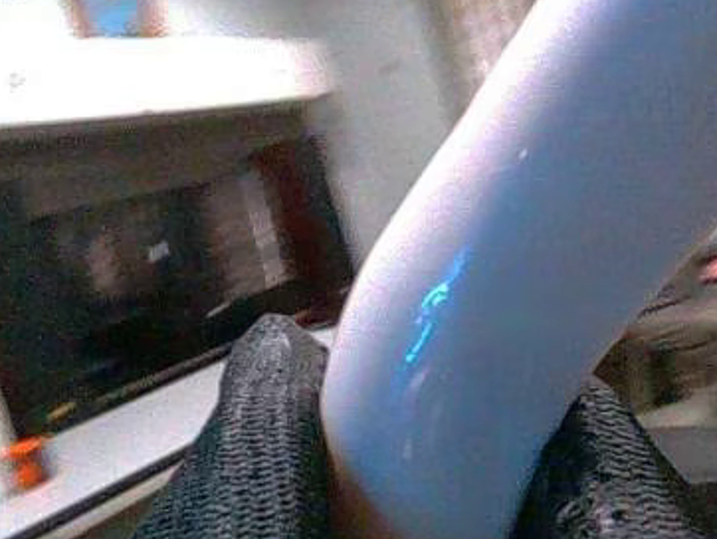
Operator: What depth does the camera see the spot at pixel (591, 462) at? Reply in plain English.
Robot: Approximately 6.8 centimeters.
Operator: Estimate the distance between the camera and the curved pale grip at pixel (593, 209). Reply in plain English.
Robot: Depth: 6.7 centimeters.
Operator: Tell me the distance between the camera and the spot at pixel (614, 510). Reply in plain English.
Robot: Its depth is about 6.3 centimeters.
